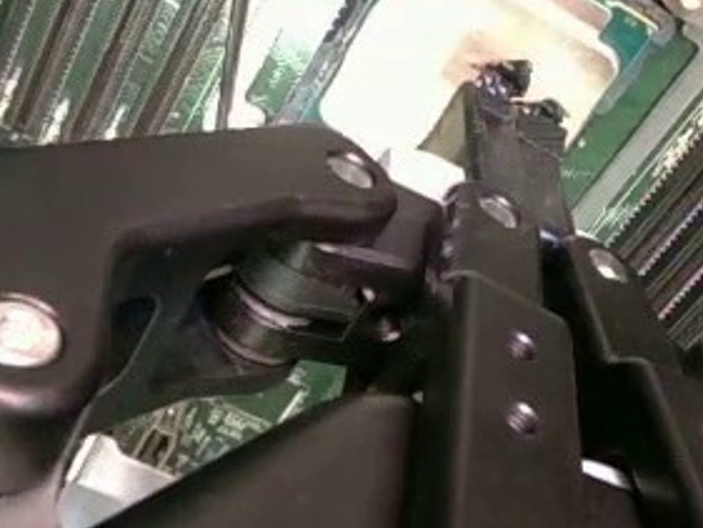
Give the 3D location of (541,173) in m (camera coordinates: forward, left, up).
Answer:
(0.144, -0.028, 0.013)

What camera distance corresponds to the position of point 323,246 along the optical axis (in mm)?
108

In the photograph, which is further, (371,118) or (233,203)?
(371,118)

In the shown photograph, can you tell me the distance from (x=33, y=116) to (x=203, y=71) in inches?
1.35

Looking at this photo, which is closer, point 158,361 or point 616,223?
point 158,361

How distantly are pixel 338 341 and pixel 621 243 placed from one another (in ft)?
0.32

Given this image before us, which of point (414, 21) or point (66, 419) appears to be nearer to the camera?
point (66, 419)

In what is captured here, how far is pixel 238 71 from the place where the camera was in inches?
7.15

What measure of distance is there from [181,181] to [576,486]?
0.154 feet

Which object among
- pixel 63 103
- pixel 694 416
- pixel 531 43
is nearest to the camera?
pixel 694 416

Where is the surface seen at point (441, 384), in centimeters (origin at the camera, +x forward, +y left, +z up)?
(8.6, -0.8, -1.0)

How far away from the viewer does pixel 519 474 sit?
0.08m

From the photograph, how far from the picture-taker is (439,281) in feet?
0.34

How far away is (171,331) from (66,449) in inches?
1.31

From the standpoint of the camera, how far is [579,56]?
16.6 centimetres

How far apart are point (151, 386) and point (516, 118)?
7.5 cm

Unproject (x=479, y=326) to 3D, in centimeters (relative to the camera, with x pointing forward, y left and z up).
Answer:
(9.3, -1.2, -0.6)

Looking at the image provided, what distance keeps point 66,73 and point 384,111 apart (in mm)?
59

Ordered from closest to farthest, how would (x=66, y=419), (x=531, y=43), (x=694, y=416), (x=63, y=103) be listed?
(x=66, y=419), (x=694, y=416), (x=531, y=43), (x=63, y=103)

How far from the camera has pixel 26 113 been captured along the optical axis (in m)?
0.19

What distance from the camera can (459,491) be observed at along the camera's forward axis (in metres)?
0.07

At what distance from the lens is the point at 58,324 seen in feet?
0.24

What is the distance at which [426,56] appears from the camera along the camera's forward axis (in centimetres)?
16.9
